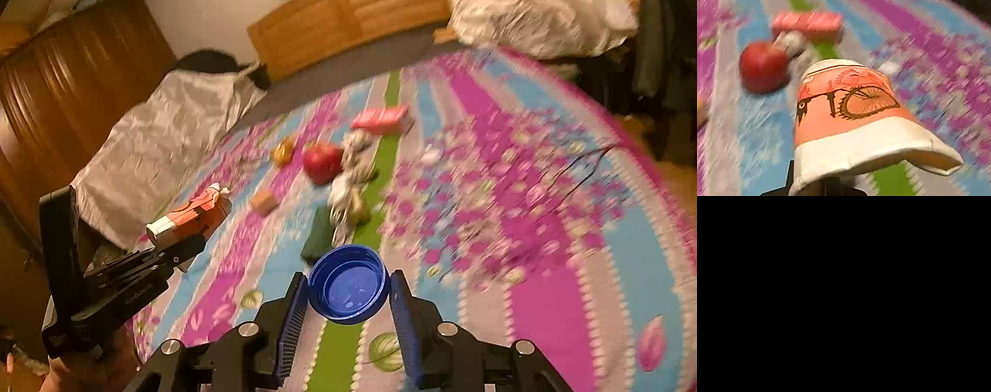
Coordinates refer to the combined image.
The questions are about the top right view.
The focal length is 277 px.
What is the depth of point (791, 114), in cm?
35.8
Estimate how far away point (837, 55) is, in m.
0.473
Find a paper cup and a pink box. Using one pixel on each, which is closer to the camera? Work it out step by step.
Paper cup: pixel (847, 116), depth ≈ 9.1 cm
Pink box: pixel (807, 25), depth ≈ 50.0 cm
Comparison: 9.1 < 50.0
Closer: paper cup
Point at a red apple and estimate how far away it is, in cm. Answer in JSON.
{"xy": [764, 67], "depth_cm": 37.9}
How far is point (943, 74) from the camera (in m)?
0.410
